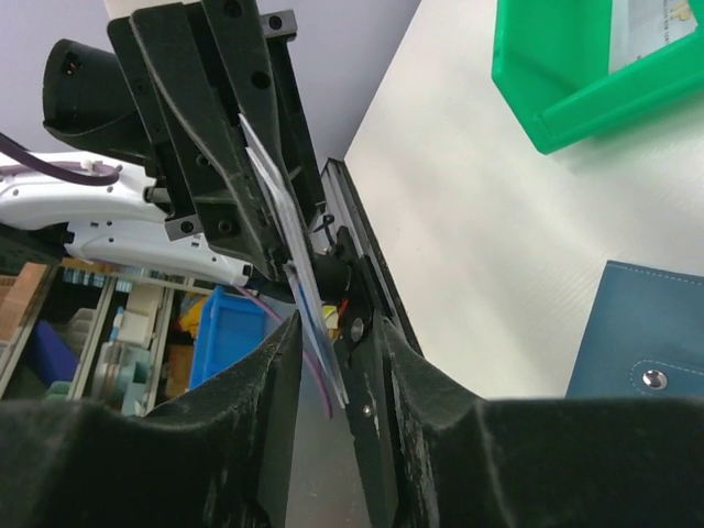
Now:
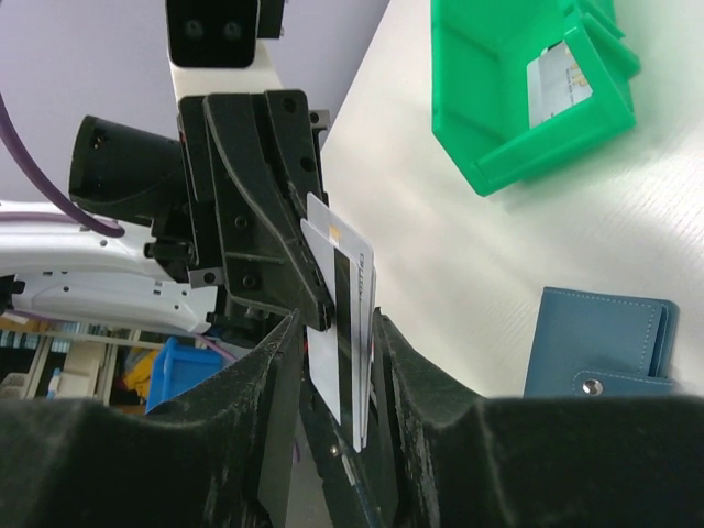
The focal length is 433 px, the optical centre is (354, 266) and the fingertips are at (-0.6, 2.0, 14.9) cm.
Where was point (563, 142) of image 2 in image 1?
[648, 92]
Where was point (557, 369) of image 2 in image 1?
[612, 356]
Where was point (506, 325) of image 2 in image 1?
[560, 299]
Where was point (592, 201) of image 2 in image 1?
[678, 162]
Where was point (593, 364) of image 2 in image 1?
[658, 353]
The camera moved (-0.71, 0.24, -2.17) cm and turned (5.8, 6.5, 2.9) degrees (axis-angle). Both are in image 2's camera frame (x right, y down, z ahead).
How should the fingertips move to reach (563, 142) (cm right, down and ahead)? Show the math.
Match in image 1: (648, 92)
Lens distortion: small
With the camera's turn undone = (648, 92) rotated by (-5.8, -6.5, -2.9) degrees = (566, 138)
Shift in y = 138 - 142 = -4 px, too small to triangulate
Depth by eye ≈ 28.2 cm
Right of the camera ≈ 13.7 cm
Down from the camera ≈ -8.2 cm
Offset = (right, down, depth) - fingertips = (13.7, -8.2, 28.2) - (-0.6, 2.0, 14.9) = (14.3, -10.2, 13.3) cm
Is that point where the fingertips would close? no
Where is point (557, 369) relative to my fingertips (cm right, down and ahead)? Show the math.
Match in image 1: (612, 356)
Lens distortion: small, but there's too little parallax to triangulate reliably
Depth by eye ≈ 27.2 cm
Right of the camera = (x - centre x) * depth / focal length = (557 - 354) * 27.2 / 433 = 12.8 cm
Down from the camera = (y - centre y) * depth / focal length = (369 - 266) * 27.2 / 433 = 6.5 cm
Offset = (right, down, depth) - fingertips = (12.8, 6.5, 27.2) - (-0.6, 2.0, 14.9) = (13.4, 4.5, 12.3) cm
Is that point where the fingertips would close? no
